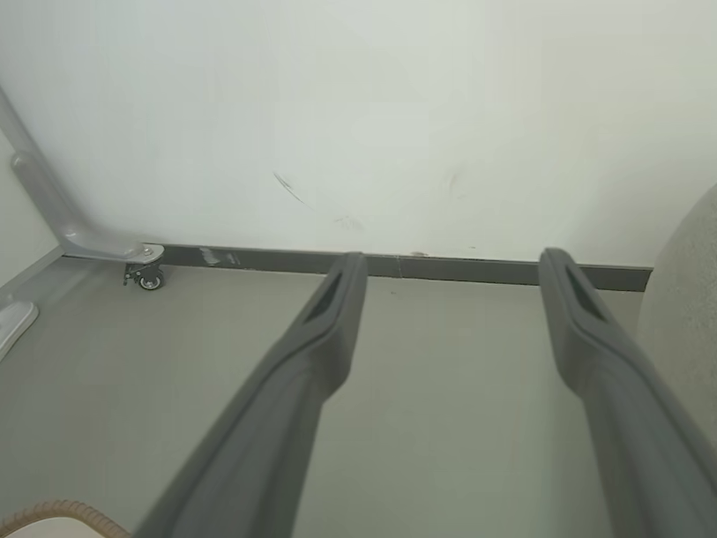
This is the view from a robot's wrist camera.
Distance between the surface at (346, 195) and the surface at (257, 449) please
Approx. 23.6 inches
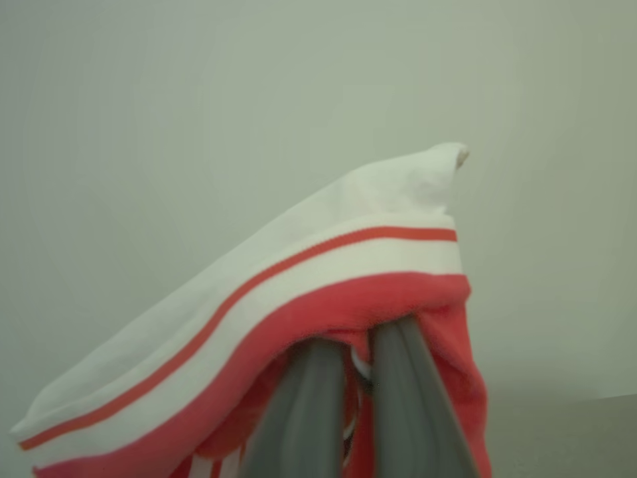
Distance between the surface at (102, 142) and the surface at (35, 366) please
Approx. 17.0 inches
